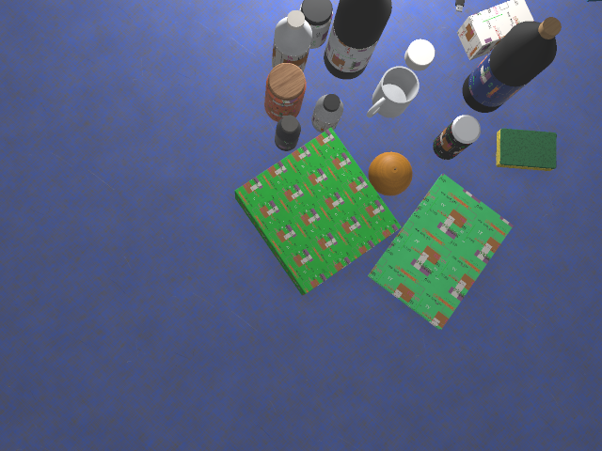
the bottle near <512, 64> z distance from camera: 1.14 m.
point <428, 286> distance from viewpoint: 1.29 m.
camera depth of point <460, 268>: 1.30 m.
